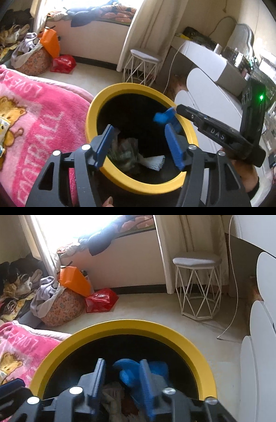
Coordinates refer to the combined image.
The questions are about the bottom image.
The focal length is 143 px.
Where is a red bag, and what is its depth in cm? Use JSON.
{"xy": [101, 300], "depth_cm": 143.3}
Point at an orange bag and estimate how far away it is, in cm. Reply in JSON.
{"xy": [74, 280], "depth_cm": 139.5}
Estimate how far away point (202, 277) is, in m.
0.91
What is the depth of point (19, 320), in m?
1.39
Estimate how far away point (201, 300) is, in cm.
103.9
